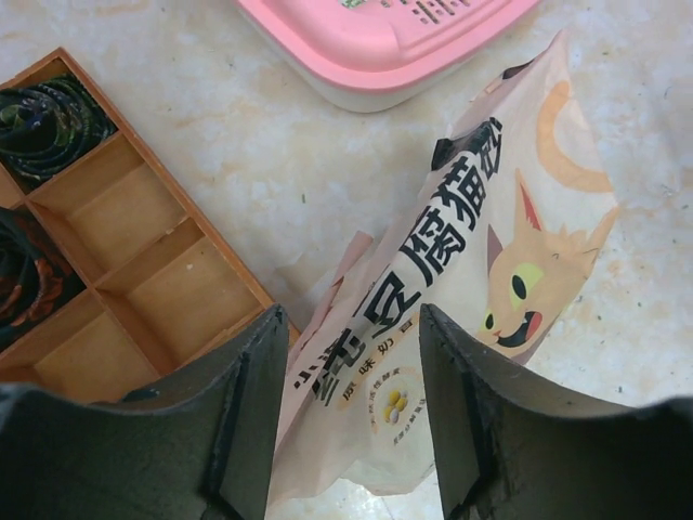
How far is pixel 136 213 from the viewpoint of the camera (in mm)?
343

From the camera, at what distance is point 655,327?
1.115 feet

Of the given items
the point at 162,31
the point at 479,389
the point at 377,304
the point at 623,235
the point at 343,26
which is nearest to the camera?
the point at 479,389

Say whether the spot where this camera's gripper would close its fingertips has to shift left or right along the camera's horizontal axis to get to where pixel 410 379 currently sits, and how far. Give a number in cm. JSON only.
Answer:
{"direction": "right", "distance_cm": 2.6}

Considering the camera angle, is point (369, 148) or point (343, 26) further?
point (369, 148)

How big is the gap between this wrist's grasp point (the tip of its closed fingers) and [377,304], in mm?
15

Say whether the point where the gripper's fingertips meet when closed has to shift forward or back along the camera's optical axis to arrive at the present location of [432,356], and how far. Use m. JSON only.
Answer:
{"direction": "back", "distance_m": 0.023}

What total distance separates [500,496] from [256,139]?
13.53 inches

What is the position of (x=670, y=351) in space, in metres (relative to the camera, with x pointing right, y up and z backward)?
(0.256, -0.073, -0.336)

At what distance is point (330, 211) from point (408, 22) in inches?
5.89

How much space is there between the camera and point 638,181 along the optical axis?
14.40 inches

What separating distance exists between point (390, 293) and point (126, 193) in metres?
0.280

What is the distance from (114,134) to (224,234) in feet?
0.352

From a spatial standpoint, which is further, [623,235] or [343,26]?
[623,235]

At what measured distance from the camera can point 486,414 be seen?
76 mm

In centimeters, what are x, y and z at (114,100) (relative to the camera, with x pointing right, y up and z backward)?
(-20.9, 14.1, -36.8)

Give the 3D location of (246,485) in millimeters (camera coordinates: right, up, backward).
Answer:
(-24, -52, -96)

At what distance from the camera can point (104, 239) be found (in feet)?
1.110

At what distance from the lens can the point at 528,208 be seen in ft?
0.692

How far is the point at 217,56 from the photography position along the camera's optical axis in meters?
0.379

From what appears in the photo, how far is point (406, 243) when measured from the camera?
164mm

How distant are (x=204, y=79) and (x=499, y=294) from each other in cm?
32.1

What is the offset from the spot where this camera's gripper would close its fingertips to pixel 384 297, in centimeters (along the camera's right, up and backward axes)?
(1.2, 0.5, -1.3)

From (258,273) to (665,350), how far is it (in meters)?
0.333

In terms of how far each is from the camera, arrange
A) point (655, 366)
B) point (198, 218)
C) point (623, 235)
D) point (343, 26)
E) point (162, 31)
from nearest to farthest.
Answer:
1. point (343, 26)
2. point (198, 218)
3. point (655, 366)
4. point (623, 235)
5. point (162, 31)

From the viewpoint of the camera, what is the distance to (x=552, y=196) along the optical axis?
8.63 inches

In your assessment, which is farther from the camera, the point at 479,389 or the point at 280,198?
the point at 280,198
